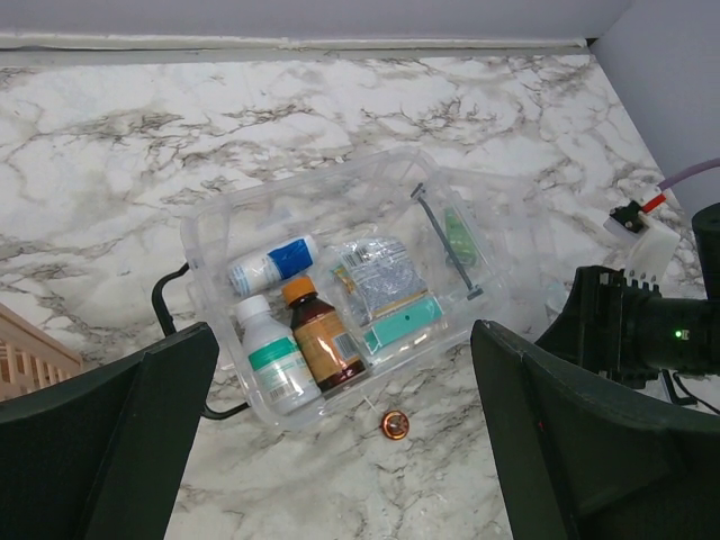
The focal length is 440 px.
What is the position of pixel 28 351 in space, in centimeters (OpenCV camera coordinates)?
(-18.6, 4.2, 24.1)

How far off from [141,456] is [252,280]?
29.2cm

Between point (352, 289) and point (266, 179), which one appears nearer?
point (352, 289)

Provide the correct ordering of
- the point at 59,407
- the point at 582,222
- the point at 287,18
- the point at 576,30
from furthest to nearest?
1. the point at 576,30
2. the point at 582,222
3. the point at 287,18
4. the point at 59,407

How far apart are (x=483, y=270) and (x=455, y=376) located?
130mm

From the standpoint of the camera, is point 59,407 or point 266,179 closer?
point 59,407

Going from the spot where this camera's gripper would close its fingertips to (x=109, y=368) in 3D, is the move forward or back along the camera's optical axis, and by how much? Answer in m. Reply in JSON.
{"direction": "back", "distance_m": 0.049}

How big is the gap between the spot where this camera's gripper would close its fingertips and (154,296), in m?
0.21

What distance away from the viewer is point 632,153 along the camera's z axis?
66.9cm

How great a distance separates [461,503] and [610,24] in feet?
2.59

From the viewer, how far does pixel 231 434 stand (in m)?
0.37

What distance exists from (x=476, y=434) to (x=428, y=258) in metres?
0.19

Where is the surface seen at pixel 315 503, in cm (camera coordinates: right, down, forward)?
(-4.1, 19.0, 36.7)

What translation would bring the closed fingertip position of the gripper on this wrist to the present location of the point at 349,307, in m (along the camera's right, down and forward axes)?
(-0.006, 0.011, 0.258)

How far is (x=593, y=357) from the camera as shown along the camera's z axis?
363 mm

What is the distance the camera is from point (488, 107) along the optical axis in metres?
0.60

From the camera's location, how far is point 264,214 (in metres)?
0.45

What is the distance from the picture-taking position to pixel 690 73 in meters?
0.65

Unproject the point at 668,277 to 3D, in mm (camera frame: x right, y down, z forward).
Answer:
(416, 2, 596)

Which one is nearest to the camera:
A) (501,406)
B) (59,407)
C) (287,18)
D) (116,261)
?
(59,407)

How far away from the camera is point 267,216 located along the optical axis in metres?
0.45

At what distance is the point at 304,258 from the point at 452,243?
0.14 m

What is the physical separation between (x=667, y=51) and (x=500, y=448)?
0.81 metres

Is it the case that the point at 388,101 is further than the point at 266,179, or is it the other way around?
the point at 388,101

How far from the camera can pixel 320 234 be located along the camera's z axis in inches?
17.95

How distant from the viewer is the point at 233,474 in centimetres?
35.6

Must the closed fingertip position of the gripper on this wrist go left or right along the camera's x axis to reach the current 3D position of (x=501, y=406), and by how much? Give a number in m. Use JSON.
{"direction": "right", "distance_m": 0.045}
